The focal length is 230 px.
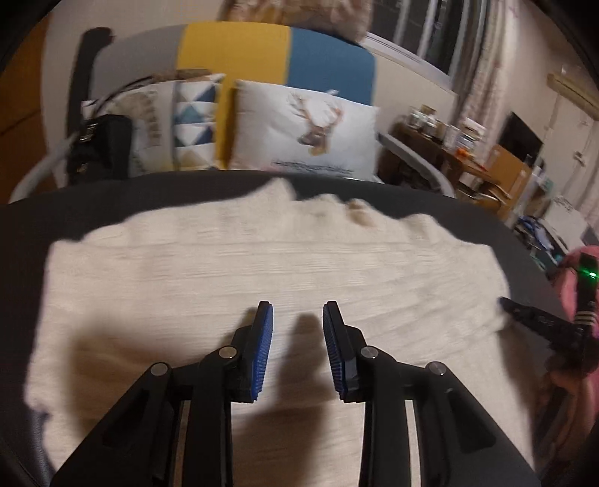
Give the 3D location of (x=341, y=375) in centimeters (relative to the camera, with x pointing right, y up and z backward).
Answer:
(1.7, -4.6, -7.4)

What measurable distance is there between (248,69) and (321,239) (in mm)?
710

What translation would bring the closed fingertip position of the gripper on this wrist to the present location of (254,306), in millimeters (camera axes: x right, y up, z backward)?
(-28, -4, -24)

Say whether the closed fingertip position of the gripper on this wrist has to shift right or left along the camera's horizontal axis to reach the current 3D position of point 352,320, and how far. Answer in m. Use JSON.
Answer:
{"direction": "right", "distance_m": 0.042}

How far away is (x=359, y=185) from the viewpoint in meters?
0.344

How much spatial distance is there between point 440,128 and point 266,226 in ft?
4.208

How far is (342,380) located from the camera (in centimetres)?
7.2

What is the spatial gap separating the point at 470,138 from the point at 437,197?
3.420ft

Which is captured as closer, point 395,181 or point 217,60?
point 217,60

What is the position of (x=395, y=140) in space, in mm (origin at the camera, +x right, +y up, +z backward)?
(384, 420, -751)

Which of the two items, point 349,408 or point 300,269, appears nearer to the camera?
point 349,408

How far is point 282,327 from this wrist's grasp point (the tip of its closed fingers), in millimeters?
25

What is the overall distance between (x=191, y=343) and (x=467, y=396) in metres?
0.144

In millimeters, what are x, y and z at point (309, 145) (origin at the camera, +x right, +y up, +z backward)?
(43, 320, -656)

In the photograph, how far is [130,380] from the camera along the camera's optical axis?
0.094m

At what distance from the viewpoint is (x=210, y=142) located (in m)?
0.613

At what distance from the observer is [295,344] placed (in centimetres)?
14.1

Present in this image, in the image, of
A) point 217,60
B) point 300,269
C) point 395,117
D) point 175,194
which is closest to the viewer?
point 300,269

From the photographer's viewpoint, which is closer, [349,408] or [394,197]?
[349,408]

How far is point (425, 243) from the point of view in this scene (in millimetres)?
248

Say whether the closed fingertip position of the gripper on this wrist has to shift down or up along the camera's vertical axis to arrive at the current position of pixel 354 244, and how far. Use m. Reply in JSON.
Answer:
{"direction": "up", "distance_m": 0.041}

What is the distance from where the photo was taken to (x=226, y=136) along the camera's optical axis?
2.206 feet

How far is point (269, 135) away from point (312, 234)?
1.712ft

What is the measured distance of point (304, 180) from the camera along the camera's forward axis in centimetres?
31.8

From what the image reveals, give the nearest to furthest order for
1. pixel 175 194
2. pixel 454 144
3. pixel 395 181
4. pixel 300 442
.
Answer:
pixel 300 442
pixel 175 194
pixel 454 144
pixel 395 181

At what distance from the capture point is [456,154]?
88.2 cm

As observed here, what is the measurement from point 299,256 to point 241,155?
0.566 m
